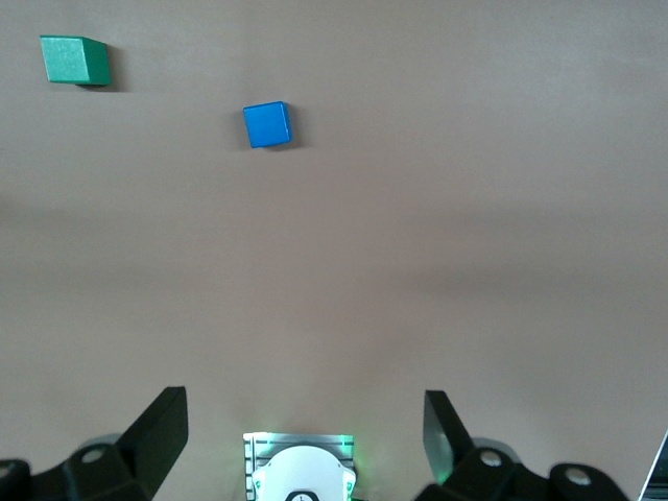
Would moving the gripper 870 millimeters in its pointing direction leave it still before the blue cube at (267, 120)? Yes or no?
No
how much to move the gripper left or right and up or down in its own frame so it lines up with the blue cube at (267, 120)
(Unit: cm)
7.1 centimeters to the left / 18.2 centimeters up
